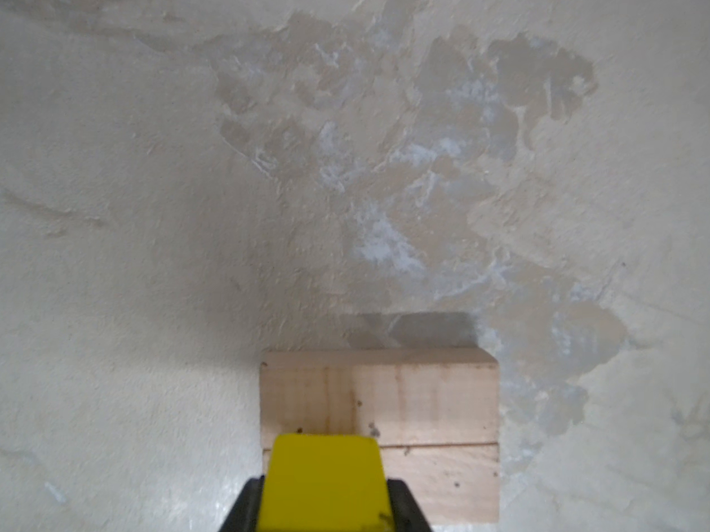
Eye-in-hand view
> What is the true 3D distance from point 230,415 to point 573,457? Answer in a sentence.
The distance of point 230,415 from point 573,457 is about 12.3 centimetres.
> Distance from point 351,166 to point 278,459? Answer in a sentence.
The vector from point 278,459 to point 351,166 has a length of 8.5 centimetres.
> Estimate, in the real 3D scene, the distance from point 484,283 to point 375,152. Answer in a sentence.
The straight-line distance between point 484,283 and point 375,152 is 5.7 centimetres.
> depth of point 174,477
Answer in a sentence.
As far as I can tell, point 174,477 is 13.1 centimetres from the camera.
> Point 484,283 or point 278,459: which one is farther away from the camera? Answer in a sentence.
Depth comparison of point 484,283 and point 278,459: the farther is point 484,283.
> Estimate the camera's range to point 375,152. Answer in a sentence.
Point 375,152 sits 12.8 centimetres from the camera.
